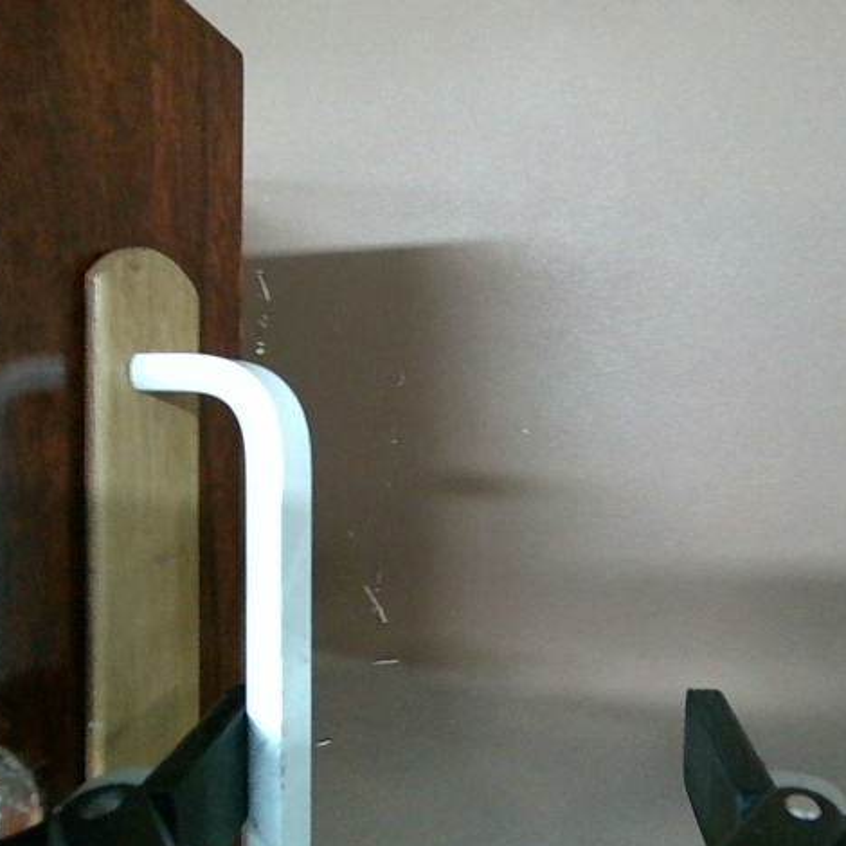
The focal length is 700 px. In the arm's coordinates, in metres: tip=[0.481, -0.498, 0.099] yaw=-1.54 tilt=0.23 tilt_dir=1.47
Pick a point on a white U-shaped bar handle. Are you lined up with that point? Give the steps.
White U-shaped bar handle: pixel (265, 405)
Spot straight below the gripper: (563, 584)
Offset right in the image ≈ -0.029 m
Offset up in the image ≈ 0.071 m
Image right, in the arm's axes = (cos(yaw), sin(yaw)) = (cos(-1.54), sin(-1.54)) = (0.031, -1.000)
Image up, in the arm's axes = (-sin(yaw), cos(yaw)) = (1.000, 0.031)
Move = offset right × image right + offset up × image up = -0.029 × (0.031, -1.000) + 0.071 × (1.000, 0.031) = (0.070, 0.031) m
New position = tip + move = (0.481, -0.498) + (0.070, 0.031) = (0.551, -0.467) m
Distance to move = √(0.070² + 0.031²) = 0.077 m
Lined up (within 0.02 m)? 0.077 ≥ 0.02, so no
